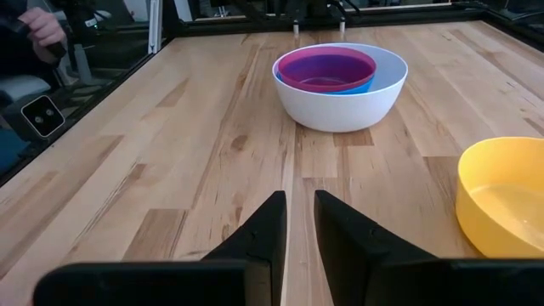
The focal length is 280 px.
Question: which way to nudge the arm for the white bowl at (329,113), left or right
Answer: Right

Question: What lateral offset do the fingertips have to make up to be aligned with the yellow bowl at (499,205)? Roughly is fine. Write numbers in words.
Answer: Eighteen centimetres right

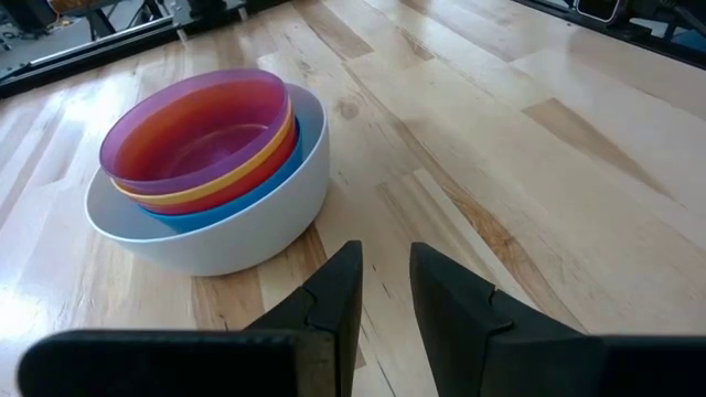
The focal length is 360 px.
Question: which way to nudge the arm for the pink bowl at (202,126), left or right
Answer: Left

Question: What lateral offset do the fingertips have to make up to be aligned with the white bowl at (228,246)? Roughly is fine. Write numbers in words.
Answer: Eight centimetres left

